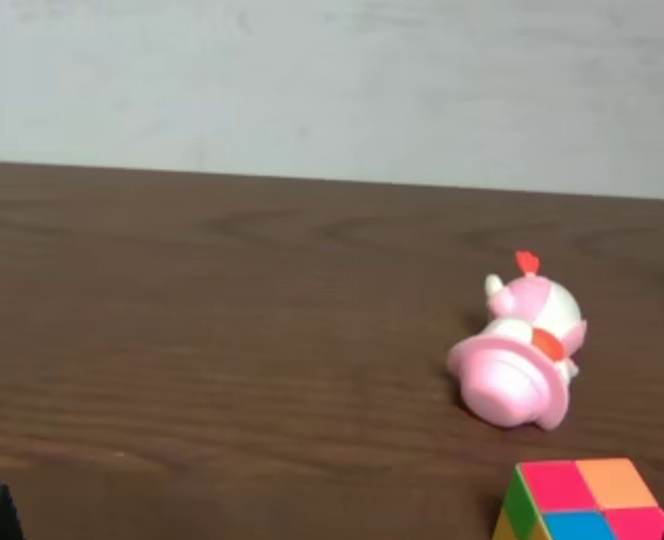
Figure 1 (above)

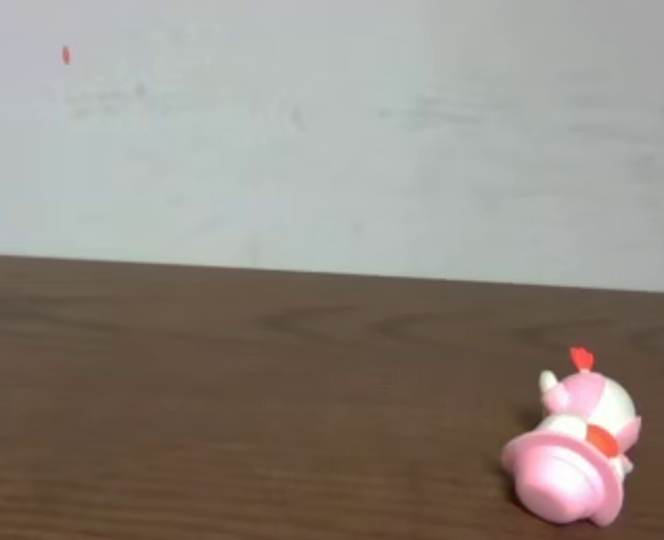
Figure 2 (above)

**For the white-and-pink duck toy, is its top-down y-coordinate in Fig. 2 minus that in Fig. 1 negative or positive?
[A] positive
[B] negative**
[A]

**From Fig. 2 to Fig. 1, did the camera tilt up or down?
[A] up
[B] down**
[B]

